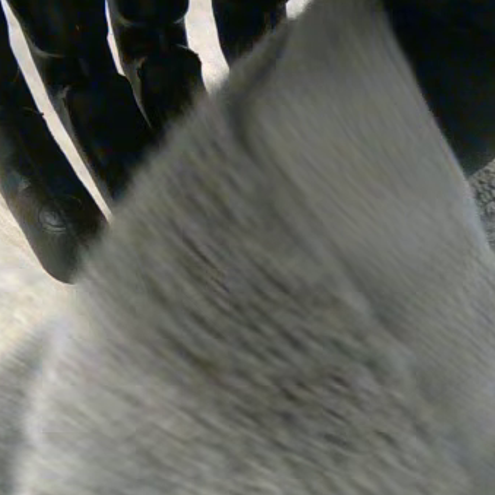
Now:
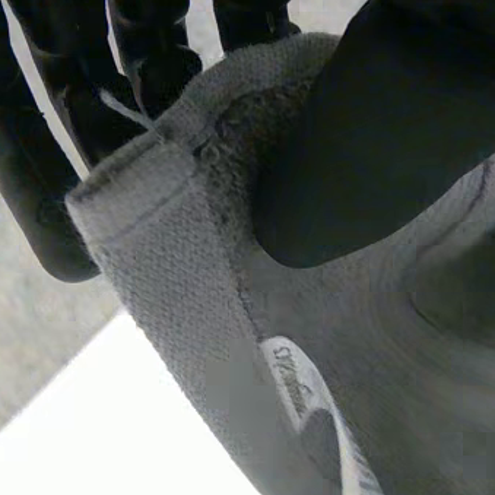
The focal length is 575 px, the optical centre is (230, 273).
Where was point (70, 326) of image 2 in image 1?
out of view
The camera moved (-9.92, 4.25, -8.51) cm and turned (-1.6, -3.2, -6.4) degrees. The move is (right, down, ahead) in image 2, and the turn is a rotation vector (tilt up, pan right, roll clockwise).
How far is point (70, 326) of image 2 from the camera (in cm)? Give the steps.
Match in image 1: out of view, so can't triangulate
Estimated depth: about 68.0 cm
